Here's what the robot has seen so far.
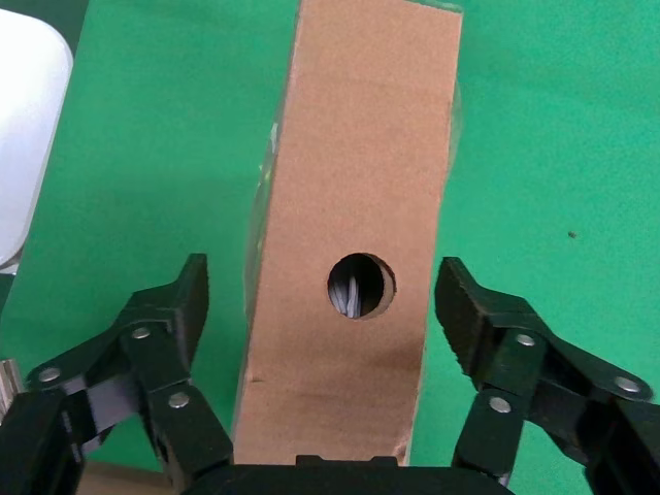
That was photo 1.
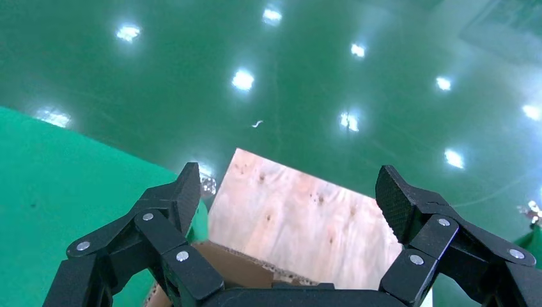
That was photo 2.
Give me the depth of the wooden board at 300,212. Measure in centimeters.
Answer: 58.8cm.
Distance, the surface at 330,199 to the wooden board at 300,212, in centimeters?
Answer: 7.7cm.
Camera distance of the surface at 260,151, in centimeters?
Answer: 63.1cm.
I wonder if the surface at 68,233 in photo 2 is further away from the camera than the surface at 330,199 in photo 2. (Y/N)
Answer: N.
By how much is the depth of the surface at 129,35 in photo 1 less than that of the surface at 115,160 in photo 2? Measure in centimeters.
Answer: 14.8cm.
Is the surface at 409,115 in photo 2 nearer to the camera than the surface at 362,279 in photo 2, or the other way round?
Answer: The surface at 362,279 in photo 2.
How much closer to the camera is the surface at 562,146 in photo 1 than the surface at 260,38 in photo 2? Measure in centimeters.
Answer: 36.3cm.
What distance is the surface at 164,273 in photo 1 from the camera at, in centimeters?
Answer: 38.5cm.
